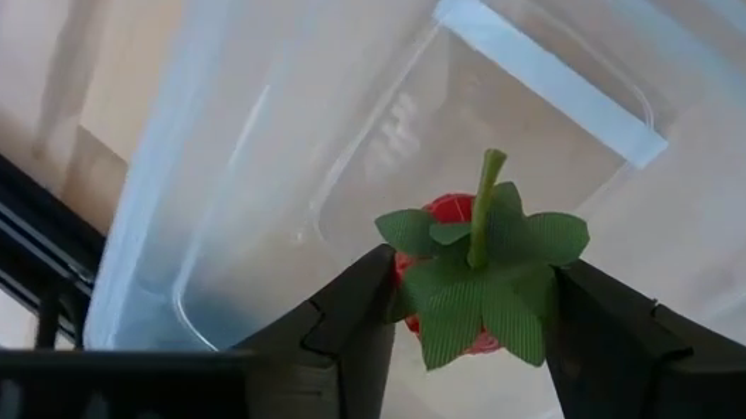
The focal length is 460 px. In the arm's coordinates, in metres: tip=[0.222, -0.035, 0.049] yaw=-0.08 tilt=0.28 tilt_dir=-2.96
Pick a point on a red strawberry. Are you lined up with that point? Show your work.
Red strawberry: at (467, 280)
Where the gripper would land: (454, 265)
Offset right in the picture ≈ 0.006 m
Offset up in the picture ≈ 0.012 m (measured in the arm's xy plane; from this camera angle, the point appears below the landing spot)
Picture right, in the arm's axes = (cos(yaw), sin(yaw)) = (cos(-0.08), sin(-0.08)) = (0.997, -0.080)
Picture up, in the arm's axes = (-sin(yaw), cos(yaw)) = (0.080, 0.997)
Move = offset right * picture right + offset up * picture up = 0.006 * (0.997, -0.080) + 0.012 * (0.080, 0.997) = (0.007, 0.011) m
Goal = tip + move = (0.222, -0.035) + (0.007, 0.011) = (0.229, -0.024) m
Length of the move = sqrt(0.007^2 + 0.011^2) = 0.013 m
Lined up (within 0.02 m)? 0.013 < 0.02, so yes
